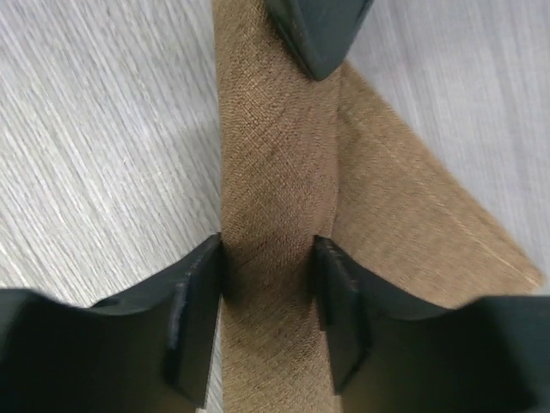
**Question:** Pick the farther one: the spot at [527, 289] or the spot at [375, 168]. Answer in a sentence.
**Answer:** The spot at [527, 289] sits farther back.

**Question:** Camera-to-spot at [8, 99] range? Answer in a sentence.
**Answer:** That's 0.135 meters.

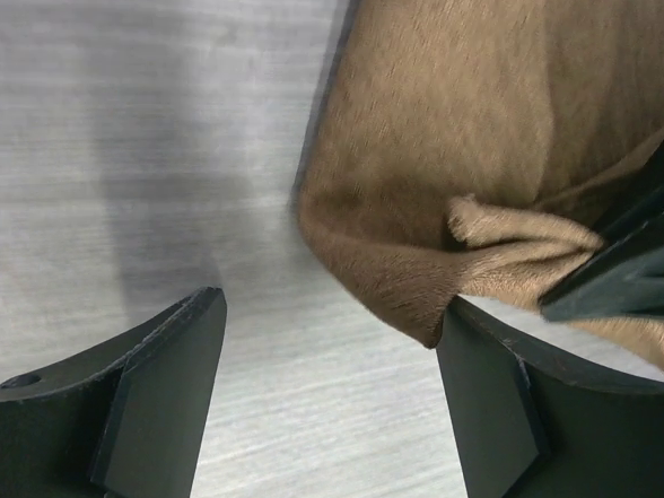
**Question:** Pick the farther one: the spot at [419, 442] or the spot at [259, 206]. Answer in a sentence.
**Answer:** The spot at [419, 442] sits farther back.

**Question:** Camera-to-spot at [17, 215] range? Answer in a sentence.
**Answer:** That's 0.126 meters.

